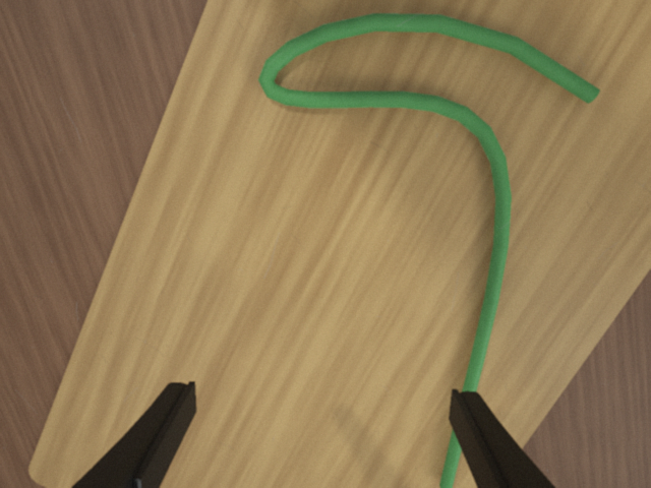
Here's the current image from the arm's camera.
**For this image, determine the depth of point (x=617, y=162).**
about 19.4 centimeters

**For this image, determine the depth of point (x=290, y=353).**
about 22.0 centimeters

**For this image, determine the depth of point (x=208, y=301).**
about 21.4 centimeters

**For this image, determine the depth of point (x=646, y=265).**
about 20.5 centimeters

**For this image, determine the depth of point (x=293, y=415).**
about 22.9 centimeters

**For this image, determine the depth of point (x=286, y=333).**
about 21.8 centimeters

